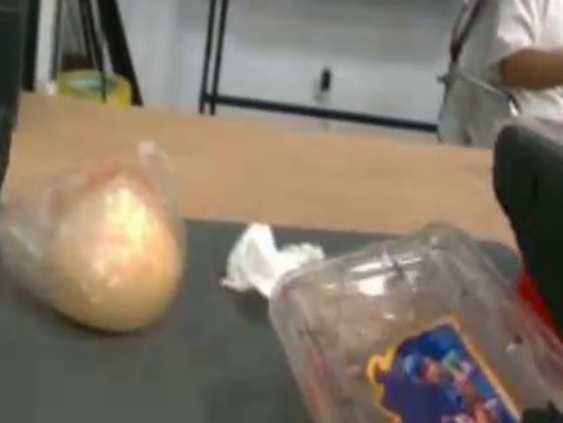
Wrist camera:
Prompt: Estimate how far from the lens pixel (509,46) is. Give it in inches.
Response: 82.4in

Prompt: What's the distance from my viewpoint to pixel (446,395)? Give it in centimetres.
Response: 27.6cm

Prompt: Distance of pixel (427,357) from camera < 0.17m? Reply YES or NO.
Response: NO

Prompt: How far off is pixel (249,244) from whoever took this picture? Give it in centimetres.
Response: 42.8cm

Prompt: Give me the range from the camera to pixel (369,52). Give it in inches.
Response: 127.8in

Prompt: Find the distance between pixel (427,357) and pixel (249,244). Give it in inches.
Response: 6.6in

